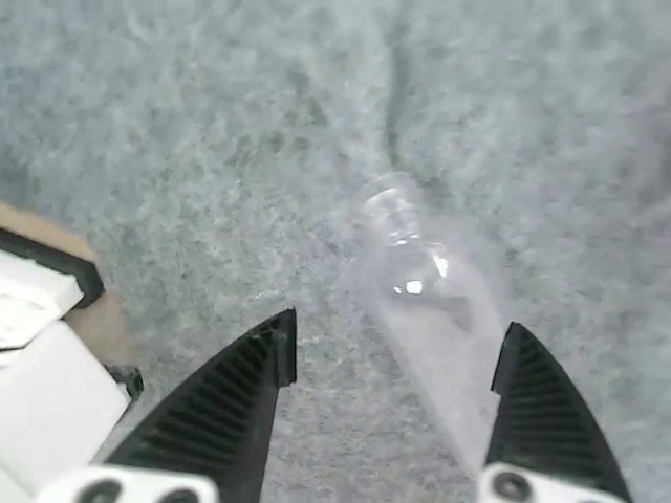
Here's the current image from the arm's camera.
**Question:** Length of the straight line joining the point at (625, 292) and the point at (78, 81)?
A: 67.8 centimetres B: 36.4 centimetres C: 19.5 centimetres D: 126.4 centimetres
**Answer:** C

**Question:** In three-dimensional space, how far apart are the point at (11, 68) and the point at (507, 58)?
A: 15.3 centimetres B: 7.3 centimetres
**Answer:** A

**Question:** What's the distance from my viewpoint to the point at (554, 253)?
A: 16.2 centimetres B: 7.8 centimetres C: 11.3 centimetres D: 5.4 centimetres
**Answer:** A

